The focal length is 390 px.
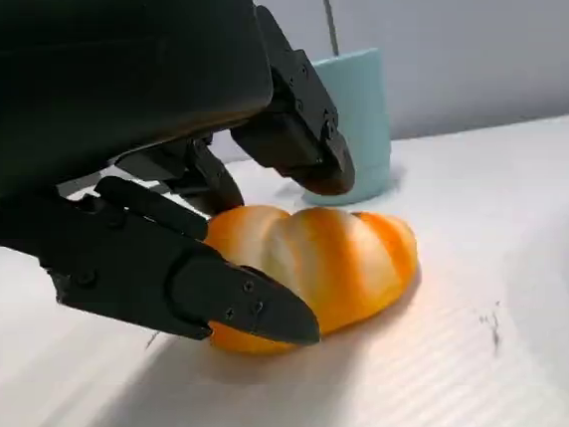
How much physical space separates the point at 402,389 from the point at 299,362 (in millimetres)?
39

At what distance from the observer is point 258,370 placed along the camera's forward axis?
0.151 meters

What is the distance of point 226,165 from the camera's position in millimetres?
541

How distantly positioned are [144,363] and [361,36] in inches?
14.62

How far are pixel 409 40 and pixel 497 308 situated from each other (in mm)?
325

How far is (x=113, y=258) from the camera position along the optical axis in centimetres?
8.4

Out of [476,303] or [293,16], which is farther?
[293,16]

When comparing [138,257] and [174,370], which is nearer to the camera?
[138,257]

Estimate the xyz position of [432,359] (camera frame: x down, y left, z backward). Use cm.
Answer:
(5.0, -5.1, -13.5)

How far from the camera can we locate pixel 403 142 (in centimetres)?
42.6

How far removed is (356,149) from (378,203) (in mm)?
43

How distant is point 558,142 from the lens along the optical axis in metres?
0.304

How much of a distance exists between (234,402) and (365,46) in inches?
14.86

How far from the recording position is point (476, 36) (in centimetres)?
37.3

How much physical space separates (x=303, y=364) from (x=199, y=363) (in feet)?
0.150

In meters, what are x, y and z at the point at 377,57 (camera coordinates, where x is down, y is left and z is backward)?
(-0.103, -0.061, -0.256)

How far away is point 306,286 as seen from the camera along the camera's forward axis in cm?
14.7

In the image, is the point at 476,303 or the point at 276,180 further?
the point at 276,180

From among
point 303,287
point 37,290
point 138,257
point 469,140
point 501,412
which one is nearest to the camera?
point 138,257

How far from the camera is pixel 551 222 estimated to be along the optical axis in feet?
0.653

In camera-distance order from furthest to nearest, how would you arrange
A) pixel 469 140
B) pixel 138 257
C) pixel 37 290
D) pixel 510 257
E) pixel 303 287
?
pixel 469 140, pixel 37 290, pixel 510 257, pixel 303 287, pixel 138 257

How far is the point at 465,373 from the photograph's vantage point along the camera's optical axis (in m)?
0.126

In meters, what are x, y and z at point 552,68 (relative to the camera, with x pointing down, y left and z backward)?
(-0.137, -0.252, -0.366)
